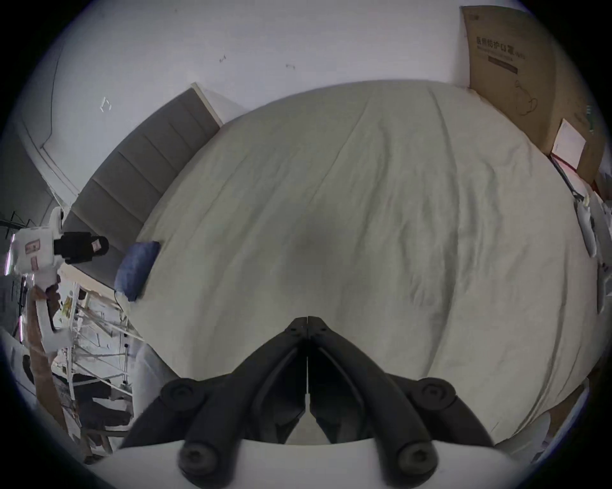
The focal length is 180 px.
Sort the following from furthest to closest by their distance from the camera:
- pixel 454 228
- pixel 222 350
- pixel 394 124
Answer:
1. pixel 394 124
2. pixel 222 350
3. pixel 454 228

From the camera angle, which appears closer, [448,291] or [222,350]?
[448,291]

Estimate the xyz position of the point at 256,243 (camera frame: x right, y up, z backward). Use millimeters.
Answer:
(-79, 3, -281)

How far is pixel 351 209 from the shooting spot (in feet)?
0.82

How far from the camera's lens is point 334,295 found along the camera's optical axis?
0.20 meters

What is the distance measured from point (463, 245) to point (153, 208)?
1.02m

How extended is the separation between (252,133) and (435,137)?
0.59m

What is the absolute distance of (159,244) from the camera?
16.56 inches

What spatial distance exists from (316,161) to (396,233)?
0.22m

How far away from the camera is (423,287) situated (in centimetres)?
16.8

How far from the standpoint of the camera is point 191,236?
369 mm

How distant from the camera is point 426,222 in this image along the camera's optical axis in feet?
0.66

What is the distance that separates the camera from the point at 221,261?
292 mm

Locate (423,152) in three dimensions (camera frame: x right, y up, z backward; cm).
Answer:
(21.6, 16.9, -26.0)

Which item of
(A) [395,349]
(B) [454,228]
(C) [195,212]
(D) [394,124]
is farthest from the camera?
(C) [195,212]

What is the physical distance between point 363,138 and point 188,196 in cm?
53.0

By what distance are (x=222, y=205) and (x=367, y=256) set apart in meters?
0.33

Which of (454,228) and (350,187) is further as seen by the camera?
(350,187)

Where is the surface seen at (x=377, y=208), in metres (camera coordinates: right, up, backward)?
(0.099, 0.051, -0.236)

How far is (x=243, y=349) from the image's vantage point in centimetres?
20.2

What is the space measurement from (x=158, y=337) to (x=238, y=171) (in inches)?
17.53

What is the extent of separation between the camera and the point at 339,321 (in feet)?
0.60
